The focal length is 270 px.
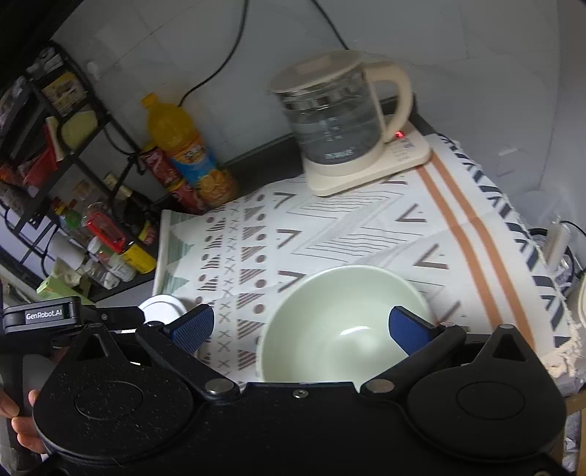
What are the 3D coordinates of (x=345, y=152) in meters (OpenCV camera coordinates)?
(0.070, -0.138, 0.400)

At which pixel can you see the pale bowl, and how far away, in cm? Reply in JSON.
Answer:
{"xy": [340, 323], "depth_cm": 27.9}

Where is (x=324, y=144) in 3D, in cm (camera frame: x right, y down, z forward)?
(3.6, -14.7, 39.5)

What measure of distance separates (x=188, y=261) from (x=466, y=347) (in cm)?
52.0

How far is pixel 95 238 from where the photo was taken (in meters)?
0.48

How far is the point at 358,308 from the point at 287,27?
47.2cm

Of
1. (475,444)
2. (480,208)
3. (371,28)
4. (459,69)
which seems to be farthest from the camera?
(459,69)

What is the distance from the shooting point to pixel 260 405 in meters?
0.05

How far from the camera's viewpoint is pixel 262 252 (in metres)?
0.45

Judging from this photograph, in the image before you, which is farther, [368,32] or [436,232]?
[368,32]

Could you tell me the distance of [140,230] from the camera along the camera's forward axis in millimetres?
471

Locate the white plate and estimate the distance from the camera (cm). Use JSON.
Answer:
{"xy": [160, 307], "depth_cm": 41.4}

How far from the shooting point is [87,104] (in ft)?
1.20

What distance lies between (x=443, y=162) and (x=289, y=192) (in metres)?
0.28

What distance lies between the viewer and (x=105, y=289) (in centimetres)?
57.0

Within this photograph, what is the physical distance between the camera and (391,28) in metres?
0.38

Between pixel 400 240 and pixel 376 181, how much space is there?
0.13 metres

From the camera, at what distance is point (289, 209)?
47.2 cm

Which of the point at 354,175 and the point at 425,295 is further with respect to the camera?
the point at 354,175
